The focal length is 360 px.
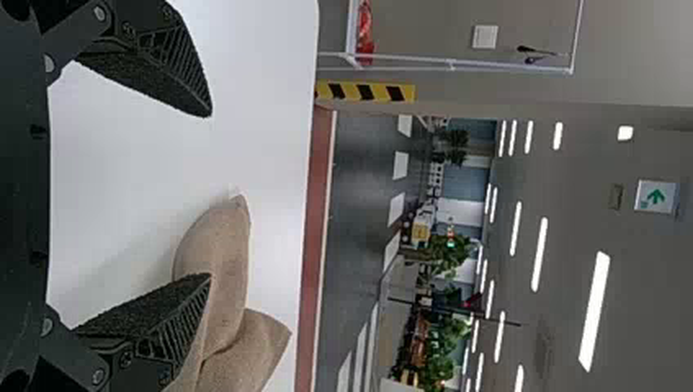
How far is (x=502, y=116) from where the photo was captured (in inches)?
100.76

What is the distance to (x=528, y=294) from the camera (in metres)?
6.389

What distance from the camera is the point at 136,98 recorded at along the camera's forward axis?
310mm

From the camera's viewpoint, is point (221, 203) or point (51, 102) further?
point (221, 203)

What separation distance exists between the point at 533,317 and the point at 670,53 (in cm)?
525.4

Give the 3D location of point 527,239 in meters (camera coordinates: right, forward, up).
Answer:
(3.609, 7.047, -0.896)

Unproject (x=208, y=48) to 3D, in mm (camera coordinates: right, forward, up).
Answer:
(-152, 388, 162)

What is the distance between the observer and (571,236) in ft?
15.475

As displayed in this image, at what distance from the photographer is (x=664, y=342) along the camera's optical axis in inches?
102.29

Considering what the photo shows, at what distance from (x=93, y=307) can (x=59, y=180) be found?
11.2 centimetres

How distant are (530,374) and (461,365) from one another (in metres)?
5.542

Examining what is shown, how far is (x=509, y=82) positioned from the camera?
1975 mm

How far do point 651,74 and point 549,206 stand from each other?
449.1cm

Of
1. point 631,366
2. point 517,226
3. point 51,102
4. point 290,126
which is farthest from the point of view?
point 517,226

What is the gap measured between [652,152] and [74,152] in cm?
395.1

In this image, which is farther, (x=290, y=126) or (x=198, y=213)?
(x=290, y=126)

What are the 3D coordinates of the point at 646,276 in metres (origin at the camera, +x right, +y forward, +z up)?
(2.482, 2.901, -0.683)

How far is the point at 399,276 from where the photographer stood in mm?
8558

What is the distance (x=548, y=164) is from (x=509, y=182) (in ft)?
12.619

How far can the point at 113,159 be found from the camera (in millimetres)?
295

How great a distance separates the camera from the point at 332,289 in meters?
3.808

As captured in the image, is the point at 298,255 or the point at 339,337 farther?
the point at 339,337

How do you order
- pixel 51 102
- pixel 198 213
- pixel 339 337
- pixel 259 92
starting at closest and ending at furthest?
pixel 51 102
pixel 198 213
pixel 259 92
pixel 339 337
